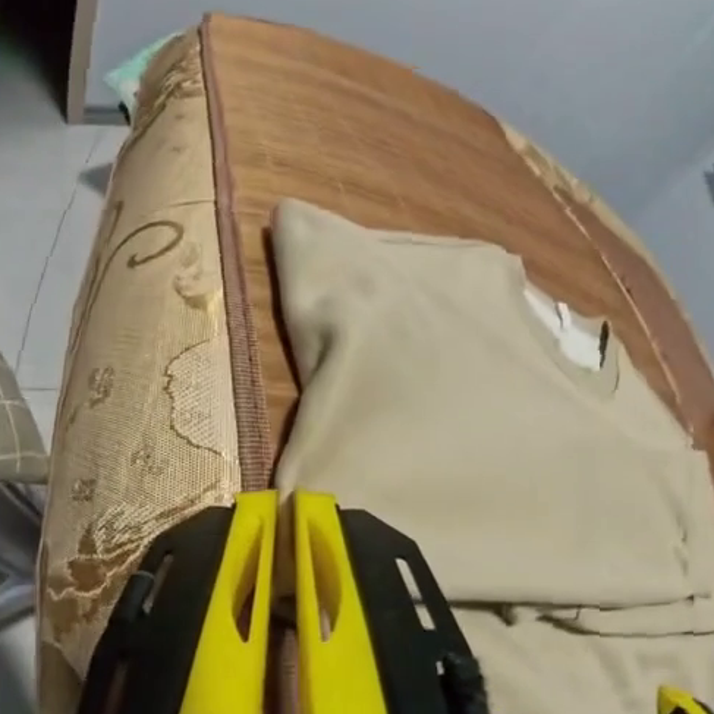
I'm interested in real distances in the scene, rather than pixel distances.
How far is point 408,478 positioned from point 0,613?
1.824 ft

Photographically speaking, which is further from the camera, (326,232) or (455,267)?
(455,267)

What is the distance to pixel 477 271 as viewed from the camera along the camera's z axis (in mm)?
402

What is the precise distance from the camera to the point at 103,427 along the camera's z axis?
0.628 feet

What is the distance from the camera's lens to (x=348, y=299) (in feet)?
0.822

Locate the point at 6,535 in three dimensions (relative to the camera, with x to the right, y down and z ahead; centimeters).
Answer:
(-32.8, 14.2, 27.0)

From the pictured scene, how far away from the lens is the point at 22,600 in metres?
0.349

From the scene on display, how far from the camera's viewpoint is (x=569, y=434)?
33.2 centimetres

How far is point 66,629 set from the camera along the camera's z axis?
137mm

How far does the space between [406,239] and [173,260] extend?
0.674 ft

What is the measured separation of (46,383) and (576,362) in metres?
0.913

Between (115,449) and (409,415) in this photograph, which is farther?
(409,415)

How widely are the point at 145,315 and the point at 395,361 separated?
149mm

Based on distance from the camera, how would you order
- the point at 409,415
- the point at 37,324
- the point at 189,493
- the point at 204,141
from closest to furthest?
the point at 189,493 < the point at 409,415 < the point at 204,141 < the point at 37,324

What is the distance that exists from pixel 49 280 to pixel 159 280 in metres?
0.862

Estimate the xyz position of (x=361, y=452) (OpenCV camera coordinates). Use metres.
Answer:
(0.003, 0.046, 0.203)

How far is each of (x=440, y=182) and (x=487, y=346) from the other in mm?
317

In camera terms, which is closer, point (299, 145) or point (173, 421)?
point (173, 421)

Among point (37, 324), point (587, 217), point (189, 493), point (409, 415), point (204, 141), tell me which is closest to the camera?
point (189, 493)

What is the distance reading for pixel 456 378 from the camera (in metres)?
0.281

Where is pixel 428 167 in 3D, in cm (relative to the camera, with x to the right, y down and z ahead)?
(10.5, -26.9, 57.8)

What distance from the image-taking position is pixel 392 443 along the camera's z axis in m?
0.216

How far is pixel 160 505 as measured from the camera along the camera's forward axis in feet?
0.539
